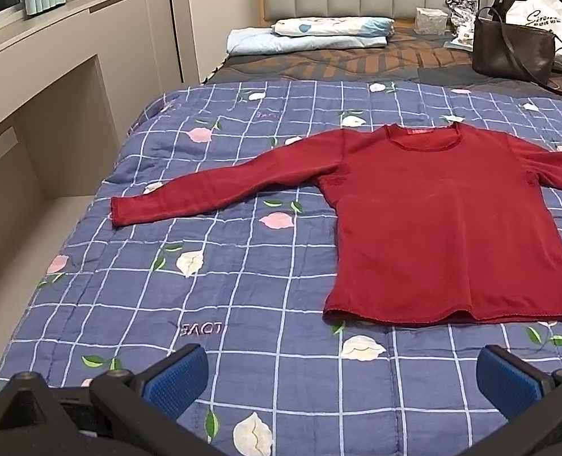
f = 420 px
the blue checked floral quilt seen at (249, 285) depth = 572 mm
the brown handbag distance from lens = 1195 mm
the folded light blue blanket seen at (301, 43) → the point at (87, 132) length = 942 mm
